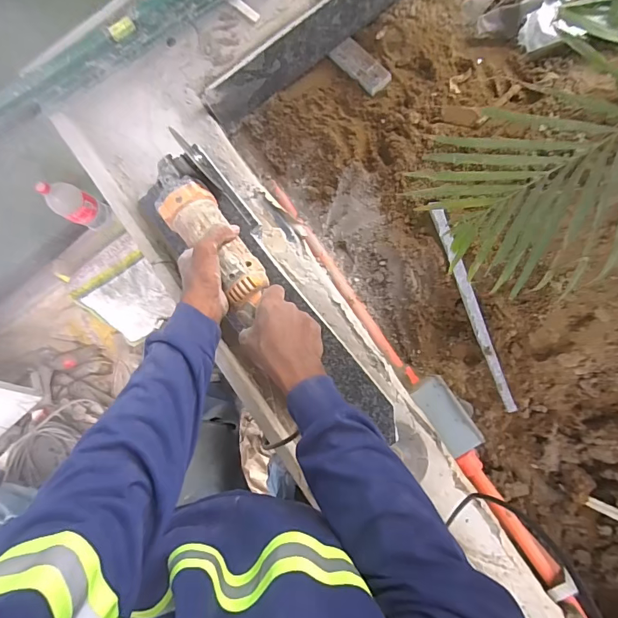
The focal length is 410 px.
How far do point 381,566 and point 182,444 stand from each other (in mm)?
205

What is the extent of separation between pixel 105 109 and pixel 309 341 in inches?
20.08

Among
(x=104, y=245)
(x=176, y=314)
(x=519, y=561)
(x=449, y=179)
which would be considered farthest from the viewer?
(x=104, y=245)

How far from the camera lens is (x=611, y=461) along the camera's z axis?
0.621m

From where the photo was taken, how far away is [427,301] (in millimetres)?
681

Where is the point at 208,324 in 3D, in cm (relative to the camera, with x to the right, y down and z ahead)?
(-11.6, 1.8, 47.0)

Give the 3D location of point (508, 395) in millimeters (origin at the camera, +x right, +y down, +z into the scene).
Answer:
(316, 138, 648)

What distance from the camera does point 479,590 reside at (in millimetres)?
303

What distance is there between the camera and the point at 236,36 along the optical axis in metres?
0.640

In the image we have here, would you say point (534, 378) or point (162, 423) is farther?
point (534, 378)

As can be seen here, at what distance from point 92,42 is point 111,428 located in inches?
21.24

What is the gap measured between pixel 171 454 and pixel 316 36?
2.090 feet

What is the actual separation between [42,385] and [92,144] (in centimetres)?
112.2

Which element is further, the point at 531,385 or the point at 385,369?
the point at 531,385

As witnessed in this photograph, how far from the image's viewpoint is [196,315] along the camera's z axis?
1.552ft

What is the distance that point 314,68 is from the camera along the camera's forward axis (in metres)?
0.712

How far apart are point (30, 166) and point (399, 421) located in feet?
4.432

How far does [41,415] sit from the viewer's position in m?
1.429

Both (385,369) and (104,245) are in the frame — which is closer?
(385,369)

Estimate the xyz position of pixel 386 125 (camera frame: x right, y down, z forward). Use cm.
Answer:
(12.9, -30.4, 67.6)

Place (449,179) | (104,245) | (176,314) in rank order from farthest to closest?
(104,245), (449,179), (176,314)

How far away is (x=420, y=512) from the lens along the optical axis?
35.0 cm

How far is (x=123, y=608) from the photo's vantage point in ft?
0.941
